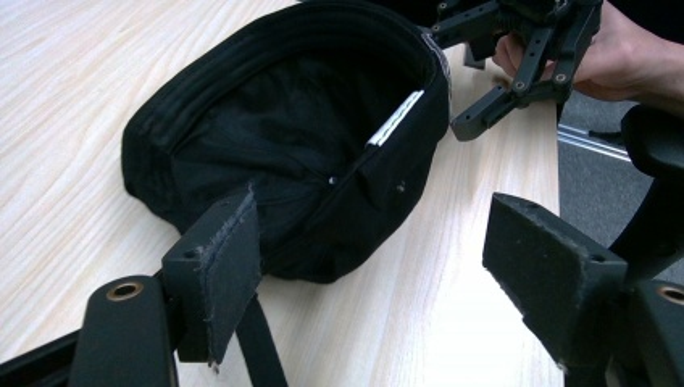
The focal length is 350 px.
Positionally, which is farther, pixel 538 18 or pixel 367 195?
pixel 538 18

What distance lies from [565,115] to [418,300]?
1422 millimetres

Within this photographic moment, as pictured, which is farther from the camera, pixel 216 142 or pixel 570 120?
pixel 570 120

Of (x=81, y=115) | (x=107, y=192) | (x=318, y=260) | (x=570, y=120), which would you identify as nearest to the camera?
(x=318, y=260)

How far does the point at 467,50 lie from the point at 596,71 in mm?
149

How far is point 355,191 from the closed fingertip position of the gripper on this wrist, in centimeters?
3.6

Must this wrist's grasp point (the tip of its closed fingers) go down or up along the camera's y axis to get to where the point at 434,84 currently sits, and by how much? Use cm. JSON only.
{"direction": "up", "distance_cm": 5.5}

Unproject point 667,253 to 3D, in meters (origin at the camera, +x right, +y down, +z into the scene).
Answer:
(0.372, 0.069, 0.398)

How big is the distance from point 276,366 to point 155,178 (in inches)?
5.93

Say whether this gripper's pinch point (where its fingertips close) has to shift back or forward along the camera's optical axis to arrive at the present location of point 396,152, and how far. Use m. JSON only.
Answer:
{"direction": "forward", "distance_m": 0.036}

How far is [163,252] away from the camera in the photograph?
0.735 ft

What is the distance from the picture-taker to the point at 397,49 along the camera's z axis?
203 mm

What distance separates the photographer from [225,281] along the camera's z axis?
0.077m

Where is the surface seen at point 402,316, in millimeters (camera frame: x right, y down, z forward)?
(37, 75, 213)

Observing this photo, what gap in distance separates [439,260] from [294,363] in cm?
11.3

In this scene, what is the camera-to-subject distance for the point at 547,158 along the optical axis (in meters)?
0.296

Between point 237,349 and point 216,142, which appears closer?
point 237,349

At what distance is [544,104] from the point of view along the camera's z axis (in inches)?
13.24

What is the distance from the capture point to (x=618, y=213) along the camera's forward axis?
3.591 feet

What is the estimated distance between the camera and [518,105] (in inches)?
9.06

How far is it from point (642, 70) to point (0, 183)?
0.462 m

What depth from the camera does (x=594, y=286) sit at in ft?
0.216

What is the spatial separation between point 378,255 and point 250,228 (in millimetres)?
154

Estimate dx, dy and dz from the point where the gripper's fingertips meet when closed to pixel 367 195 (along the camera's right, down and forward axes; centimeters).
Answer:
(0.1, -0.7, 3.7)

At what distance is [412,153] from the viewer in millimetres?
160

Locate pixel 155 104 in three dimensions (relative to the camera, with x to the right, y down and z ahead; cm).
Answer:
(-13.6, -6.6, 25.4)

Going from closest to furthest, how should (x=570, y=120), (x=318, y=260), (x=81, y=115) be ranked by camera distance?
(x=318, y=260) → (x=81, y=115) → (x=570, y=120)
